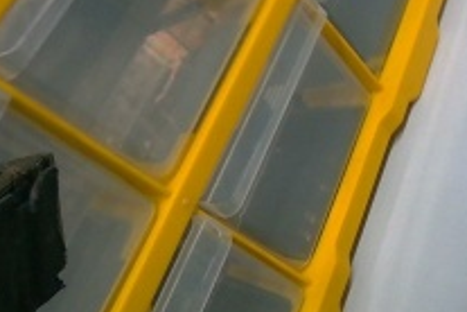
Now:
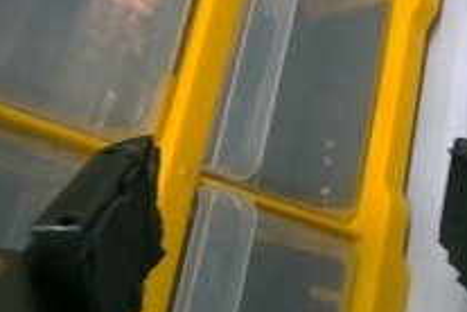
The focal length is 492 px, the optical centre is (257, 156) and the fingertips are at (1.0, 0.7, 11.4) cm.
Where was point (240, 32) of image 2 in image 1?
[246, 112]
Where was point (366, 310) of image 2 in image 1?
out of view
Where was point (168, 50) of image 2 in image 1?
[191, 114]
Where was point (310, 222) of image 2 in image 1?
[272, 264]
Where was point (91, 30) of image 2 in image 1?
[129, 79]
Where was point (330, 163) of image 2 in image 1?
[298, 222]
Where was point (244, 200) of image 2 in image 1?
[225, 233]
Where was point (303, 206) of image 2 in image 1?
[270, 251]
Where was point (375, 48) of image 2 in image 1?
[348, 141]
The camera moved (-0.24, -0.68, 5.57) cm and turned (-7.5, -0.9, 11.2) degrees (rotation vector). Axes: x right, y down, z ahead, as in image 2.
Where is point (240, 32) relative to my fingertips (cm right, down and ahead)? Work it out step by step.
Match in image 1: (246, 112)
Lens distortion: small
Corrected for the turn = (246, 112) rotated by (7.5, 0.9, -11.2) degrees = (239, 49)
Disparity in y = 49 - 32 = 17 px
Pixels from centre = 49 - 156 = -107 px
Depth = (focal length · move down - pixels from centre · move ahead) / disparity = (492 · (-0.68) - (-107) · 5.57) / 17 = (-334.56 - (-595.99)) / 17 = 261.43 / 17 = 15.4 cm
Right of the camera = (x - centre x) · depth / focal length = (240 - 257) · 15.4 / 492 = -0.5 cm
Down from the camera = (y - centre y) · depth / focal length = (32 - 156) · 15.4 / 492 = -3.9 cm
From the fingertips = (right, down, depth) - fingertips = (-0.5, -3.9, 15.4) - (1.0, 0.7, 11.4) = (-1.5, -4.6, 4.0) cm
Would the fingertips close on that exact spot? no
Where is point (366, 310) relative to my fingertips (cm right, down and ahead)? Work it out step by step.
Match in image 1: out of view, so can't triangulate
Depth by eye ≈ 18.6 cm
Right of the camera = (x - centre x) · depth / focal length = (366 - 257) · 18.6 / 492 = 4.1 cm
Down from the camera = (y - centre y) · depth / focal length = (310 - 156) · 18.6 / 492 = 5.8 cm
From the fingertips = (right, down, depth) - fingertips = (4.1, 5.8, 18.6) - (1.0, 0.7, 11.4) = (3.1, 5.1, 7.2) cm
Would the fingertips close on that exact spot? no
